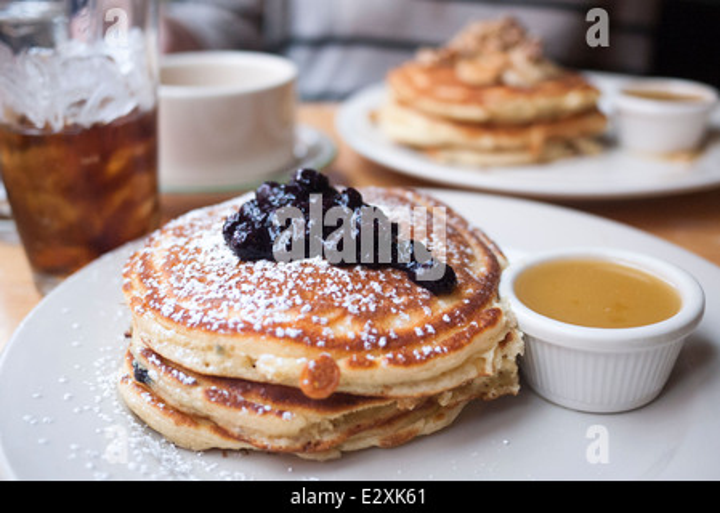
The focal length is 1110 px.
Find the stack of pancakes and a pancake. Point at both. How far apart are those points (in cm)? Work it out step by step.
Stack of pancakes: at (311, 340), depth ≈ 37.4 cm
Pancake: at (287, 409), depth ≈ 37.3 cm
Difference across the image ≈ 2.4 cm
Depth difference = 37.4 - 37.3 = 0.1 cm
Total distance = sqrt(difference across the image^2 + depth difference^2) = sqrt(2.4^2 + 0.1^2) = 2.4 cm
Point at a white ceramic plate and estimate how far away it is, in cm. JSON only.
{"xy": [305, 156], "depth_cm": 64.5}
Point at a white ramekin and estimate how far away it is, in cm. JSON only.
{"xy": [603, 350], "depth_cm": 39.5}
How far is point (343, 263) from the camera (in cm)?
40.6
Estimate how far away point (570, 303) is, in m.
0.420
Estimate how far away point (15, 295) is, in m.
0.493
